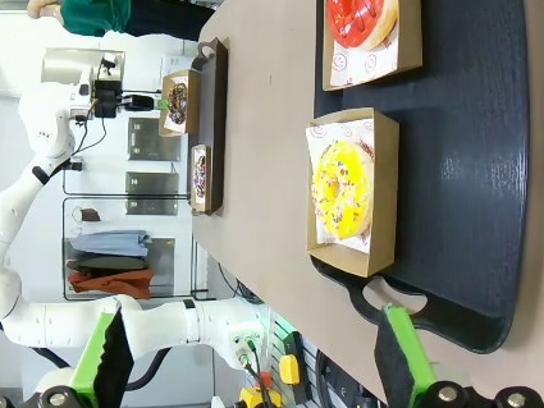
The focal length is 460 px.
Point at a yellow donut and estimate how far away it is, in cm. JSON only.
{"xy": [344, 173], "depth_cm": 41.3}
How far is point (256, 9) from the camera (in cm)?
77.4
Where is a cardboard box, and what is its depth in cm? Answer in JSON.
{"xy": [356, 262], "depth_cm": 39.9}
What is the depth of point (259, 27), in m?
0.763
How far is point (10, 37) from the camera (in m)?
3.936
